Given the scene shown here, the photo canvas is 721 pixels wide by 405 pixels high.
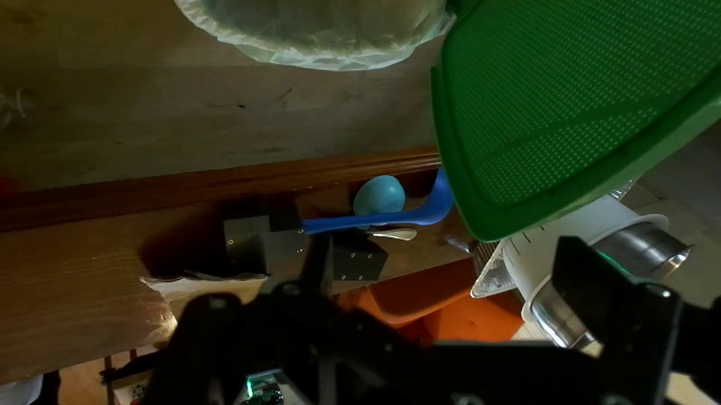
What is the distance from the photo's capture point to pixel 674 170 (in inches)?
42.01

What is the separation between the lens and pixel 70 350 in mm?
512

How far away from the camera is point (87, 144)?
0.504 meters

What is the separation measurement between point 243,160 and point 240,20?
35.9 centimetres

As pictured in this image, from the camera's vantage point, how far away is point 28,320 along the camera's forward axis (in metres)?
0.451

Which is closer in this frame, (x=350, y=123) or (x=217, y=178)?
(x=217, y=178)

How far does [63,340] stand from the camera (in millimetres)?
494

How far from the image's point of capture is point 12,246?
38.2 cm

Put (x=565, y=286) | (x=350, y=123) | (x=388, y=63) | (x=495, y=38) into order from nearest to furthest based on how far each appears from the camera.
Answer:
1. (x=565, y=286)
2. (x=495, y=38)
3. (x=388, y=63)
4. (x=350, y=123)

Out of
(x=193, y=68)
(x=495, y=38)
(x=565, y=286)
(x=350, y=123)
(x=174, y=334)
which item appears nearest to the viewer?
(x=174, y=334)

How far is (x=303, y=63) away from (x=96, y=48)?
27.9 cm

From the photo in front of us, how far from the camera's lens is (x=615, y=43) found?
0.208 metres

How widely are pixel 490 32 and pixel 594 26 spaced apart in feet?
0.242

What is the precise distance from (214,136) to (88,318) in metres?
0.272

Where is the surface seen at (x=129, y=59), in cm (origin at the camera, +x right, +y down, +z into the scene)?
(-26.0, -16.1, 46.0)

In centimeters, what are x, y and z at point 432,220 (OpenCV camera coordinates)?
(9.3, 2.2, 55.0)

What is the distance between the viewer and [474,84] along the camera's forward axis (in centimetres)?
28.5

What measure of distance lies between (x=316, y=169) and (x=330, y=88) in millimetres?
158

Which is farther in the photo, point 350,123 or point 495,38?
point 350,123

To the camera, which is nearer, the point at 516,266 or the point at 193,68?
the point at 193,68

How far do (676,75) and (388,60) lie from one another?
0.625 feet

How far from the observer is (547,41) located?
242 mm

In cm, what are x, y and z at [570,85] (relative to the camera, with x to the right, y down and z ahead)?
(11.2, -6.4, 22.3)
